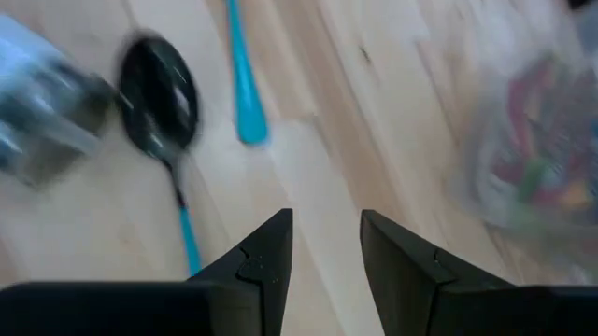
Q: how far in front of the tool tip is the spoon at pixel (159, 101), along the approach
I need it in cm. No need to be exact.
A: 6
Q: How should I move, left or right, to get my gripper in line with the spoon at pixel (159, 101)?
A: left
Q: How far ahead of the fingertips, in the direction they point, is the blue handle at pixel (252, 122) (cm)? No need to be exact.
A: 10
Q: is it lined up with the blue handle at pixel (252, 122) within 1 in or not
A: No
